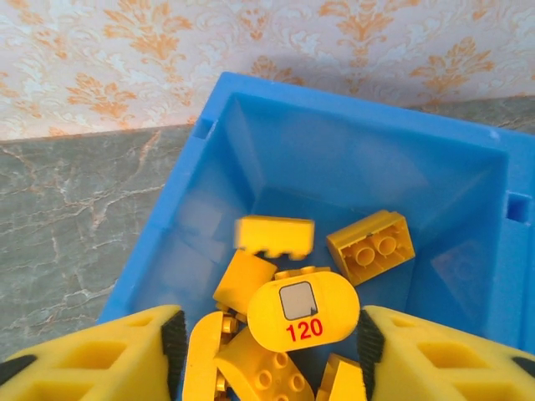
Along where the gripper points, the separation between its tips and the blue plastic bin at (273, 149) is 0.131 meters.
